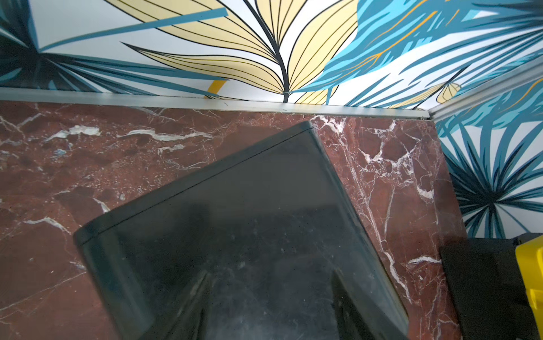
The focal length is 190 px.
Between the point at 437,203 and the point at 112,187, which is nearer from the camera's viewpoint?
the point at 112,187

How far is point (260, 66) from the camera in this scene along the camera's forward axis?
30.6 centimetres

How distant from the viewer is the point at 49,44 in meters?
0.215

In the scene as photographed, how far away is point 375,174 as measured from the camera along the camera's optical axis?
44.3 centimetres

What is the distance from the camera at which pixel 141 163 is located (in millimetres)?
279

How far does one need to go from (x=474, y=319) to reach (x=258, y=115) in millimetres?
605

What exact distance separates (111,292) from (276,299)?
0.096 m

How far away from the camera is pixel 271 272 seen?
130 mm

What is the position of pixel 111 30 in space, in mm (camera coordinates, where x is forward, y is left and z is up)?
(213, 179, 145)

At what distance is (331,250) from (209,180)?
10.6 cm

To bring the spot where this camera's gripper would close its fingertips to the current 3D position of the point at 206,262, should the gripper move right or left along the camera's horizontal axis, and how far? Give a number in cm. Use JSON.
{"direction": "left", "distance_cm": 4.0}

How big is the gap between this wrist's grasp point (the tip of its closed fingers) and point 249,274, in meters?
0.036

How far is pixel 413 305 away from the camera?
402 mm

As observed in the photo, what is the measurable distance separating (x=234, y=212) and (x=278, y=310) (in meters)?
0.068

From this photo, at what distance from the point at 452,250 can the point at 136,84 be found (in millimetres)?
708

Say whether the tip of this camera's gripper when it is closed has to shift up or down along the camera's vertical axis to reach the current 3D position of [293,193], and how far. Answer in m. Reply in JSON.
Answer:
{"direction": "up", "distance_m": 0.033}

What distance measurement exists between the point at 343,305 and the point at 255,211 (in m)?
0.072

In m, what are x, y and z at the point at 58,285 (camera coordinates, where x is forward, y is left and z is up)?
(0.222, 0.249, -0.127)

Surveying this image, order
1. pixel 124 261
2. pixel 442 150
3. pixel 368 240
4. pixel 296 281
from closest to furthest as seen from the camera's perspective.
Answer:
1. pixel 124 261
2. pixel 296 281
3. pixel 368 240
4. pixel 442 150

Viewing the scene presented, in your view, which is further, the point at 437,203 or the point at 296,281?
the point at 437,203

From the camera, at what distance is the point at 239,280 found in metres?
0.122

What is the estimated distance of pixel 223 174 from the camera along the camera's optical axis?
13.1 centimetres

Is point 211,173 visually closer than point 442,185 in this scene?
Yes

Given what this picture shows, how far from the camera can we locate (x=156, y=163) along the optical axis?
0.285m

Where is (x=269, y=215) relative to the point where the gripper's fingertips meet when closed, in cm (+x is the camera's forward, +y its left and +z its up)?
(4.2, 0.1, 1.9)

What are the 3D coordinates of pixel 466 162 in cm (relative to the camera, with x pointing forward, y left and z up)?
(56.3, -58.0, 1.8)

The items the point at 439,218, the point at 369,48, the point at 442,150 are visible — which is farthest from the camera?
the point at 442,150
